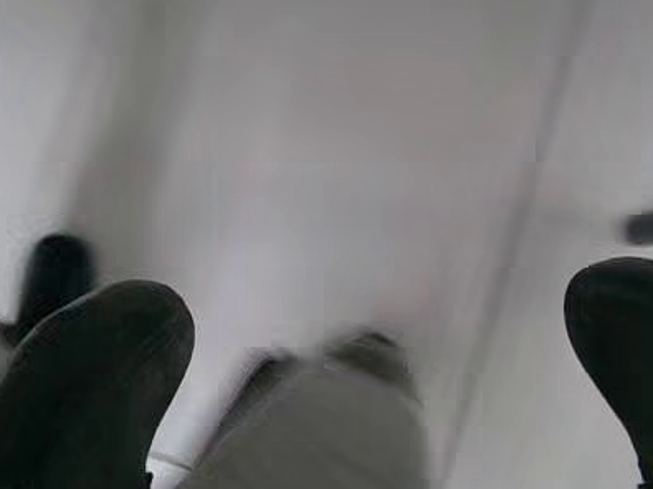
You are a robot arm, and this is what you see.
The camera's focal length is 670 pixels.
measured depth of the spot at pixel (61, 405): 3 in
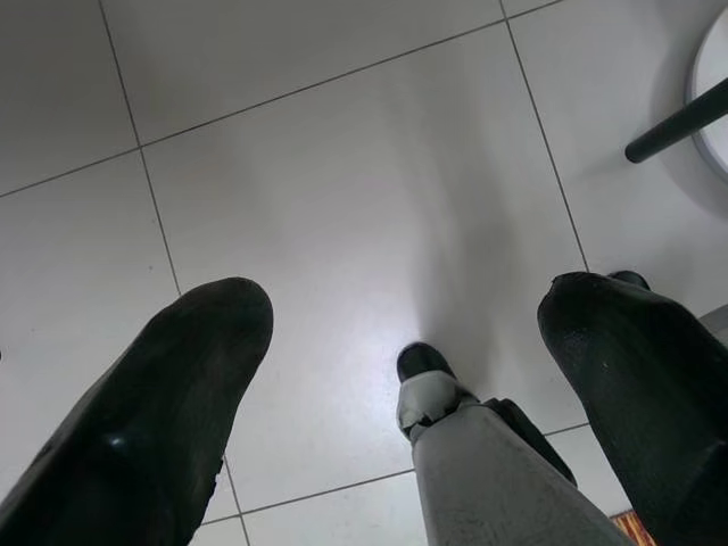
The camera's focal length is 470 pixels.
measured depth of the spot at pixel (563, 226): 25 in
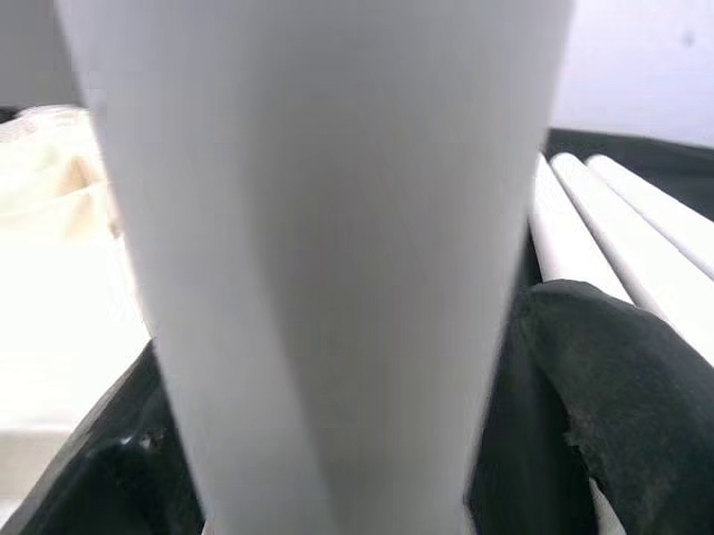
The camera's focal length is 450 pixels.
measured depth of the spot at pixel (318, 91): 2 in
